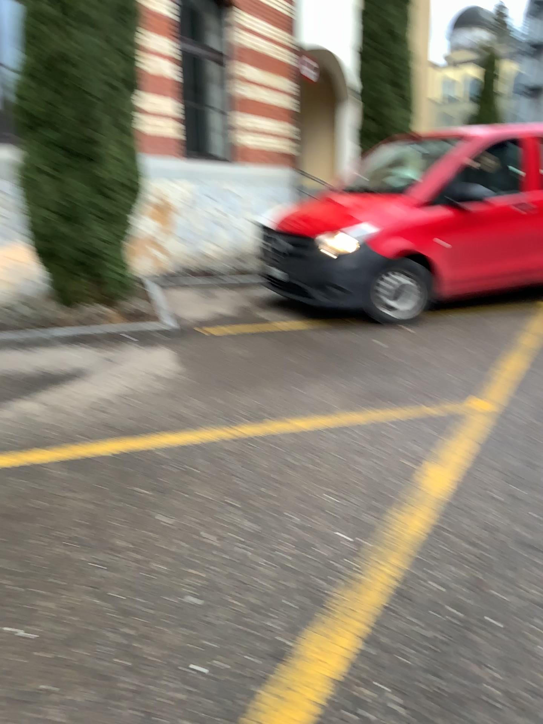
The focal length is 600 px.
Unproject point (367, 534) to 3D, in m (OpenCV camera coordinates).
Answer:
(0.39, 0.72, 2.38)

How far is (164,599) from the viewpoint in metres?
2.01

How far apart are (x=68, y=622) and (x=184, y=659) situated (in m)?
0.44

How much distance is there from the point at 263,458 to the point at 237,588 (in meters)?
0.97

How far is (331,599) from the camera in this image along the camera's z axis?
1943 mm

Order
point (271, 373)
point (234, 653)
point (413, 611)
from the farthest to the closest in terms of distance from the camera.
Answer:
point (271, 373)
point (413, 611)
point (234, 653)

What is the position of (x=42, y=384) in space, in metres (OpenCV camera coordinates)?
(-1.49, 0.20, 3.92)

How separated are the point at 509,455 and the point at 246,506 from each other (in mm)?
1532

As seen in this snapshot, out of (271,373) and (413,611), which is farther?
(271,373)

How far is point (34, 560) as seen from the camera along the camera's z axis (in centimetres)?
224

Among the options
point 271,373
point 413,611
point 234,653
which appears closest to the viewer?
point 234,653

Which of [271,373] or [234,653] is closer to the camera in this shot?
[234,653]

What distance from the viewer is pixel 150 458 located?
9.79ft

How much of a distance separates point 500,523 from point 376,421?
0.93 meters

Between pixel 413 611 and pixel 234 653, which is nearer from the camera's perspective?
pixel 234 653

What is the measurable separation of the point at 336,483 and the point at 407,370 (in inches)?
70.6

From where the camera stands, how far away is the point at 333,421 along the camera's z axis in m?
3.30

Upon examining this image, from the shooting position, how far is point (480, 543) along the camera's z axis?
2.36 meters

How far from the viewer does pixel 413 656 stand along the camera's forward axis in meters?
1.74

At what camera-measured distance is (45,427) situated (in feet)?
11.6

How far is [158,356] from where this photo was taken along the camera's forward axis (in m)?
4.73

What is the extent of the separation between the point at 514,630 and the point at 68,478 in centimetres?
198

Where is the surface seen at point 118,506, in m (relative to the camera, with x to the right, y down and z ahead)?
(-0.65, 0.66, 2.58)
